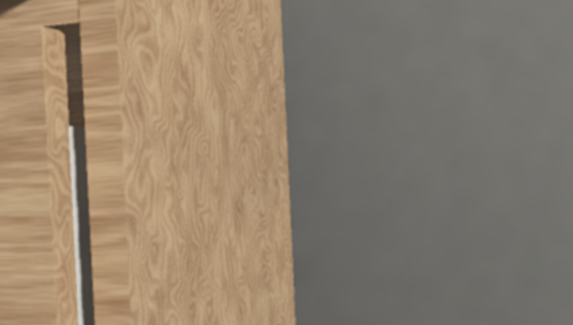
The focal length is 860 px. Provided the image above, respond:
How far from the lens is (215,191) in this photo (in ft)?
0.99

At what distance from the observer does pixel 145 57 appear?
25.1 centimetres

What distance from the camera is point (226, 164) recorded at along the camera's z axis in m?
0.32

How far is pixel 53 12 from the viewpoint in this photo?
0.24 meters

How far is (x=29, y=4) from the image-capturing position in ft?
0.79

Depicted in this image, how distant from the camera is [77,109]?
0.42 m
